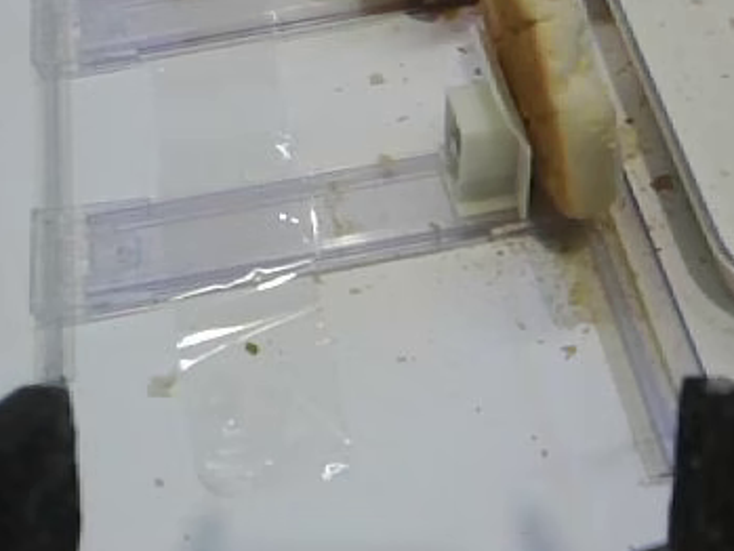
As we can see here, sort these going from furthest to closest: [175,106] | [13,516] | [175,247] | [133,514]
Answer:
[175,106], [175,247], [133,514], [13,516]

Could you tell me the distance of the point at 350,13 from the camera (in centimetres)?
37.4

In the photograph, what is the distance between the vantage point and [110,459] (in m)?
0.294

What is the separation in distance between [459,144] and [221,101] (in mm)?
100

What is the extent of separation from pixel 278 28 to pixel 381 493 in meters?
0.177

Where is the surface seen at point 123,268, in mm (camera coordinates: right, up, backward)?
(-77, 2, -325)

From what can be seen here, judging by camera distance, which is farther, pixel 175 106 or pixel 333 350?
pixel 175 106

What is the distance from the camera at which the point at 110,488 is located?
11.39 inches

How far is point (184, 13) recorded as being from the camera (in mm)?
379

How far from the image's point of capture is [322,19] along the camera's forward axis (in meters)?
0.373

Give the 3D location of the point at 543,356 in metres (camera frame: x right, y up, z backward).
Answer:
(0.051, -0.023, -0.301)

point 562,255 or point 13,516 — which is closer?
point 13,516

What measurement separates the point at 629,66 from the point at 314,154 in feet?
0.371

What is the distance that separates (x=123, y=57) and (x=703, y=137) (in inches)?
8.02

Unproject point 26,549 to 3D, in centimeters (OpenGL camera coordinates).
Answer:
(-3.4, -2.7, -10.5)

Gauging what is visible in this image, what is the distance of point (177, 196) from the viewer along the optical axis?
33.7 cm

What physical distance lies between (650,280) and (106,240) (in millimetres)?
171

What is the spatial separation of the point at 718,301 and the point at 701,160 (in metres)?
0.050

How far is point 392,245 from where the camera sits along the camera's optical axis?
0.323m

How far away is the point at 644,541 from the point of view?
0.273m

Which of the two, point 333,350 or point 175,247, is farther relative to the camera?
point 175,247

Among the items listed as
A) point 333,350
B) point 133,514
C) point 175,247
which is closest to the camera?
point 133,514

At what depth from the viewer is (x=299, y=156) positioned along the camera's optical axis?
0.343 meters
